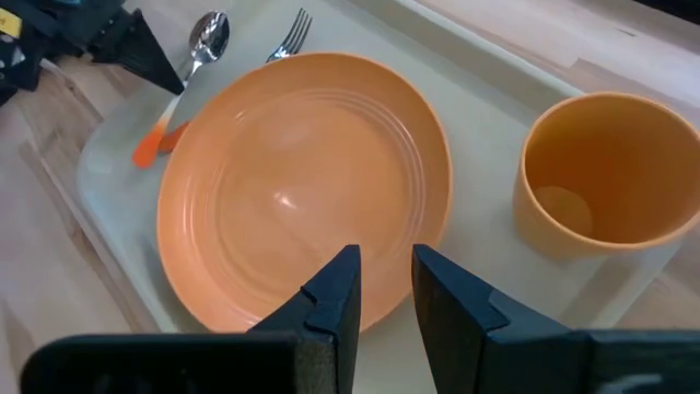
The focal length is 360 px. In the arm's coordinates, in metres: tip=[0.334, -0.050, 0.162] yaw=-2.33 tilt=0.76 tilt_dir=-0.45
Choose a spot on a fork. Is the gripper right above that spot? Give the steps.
Fork: at (292, 39)
Where the gripper would land: (434, 299)
Error right in the picture ≈ -0.126 m
Error up in the picture ≈ 0.266 m
Picture right, in the arm's axes = (cos(yaw), sin(yaw)) = (cos(-2.33), sin(-2.33)) = (-0.688, -0.725)
Picture up, in the arm's axes = (-sin(yaw), cos(yaw)) = (0.725, -0.688)
Move = error right · picture right + error up · picture up = -0.126 · (-0.688, -0.725) + 0.266 · (0.725, -0.688) = (0.280, -0.092) m
Goal = tip + move = (0.334, -0.050) + (0.280, -0.092) = (0.614, -0.142) m
Length of the move = √(0.280² + (-0.092)²) = 0.295 m
Lined up (within 0.02 m)? 0.295 ≥ 0.02, so no
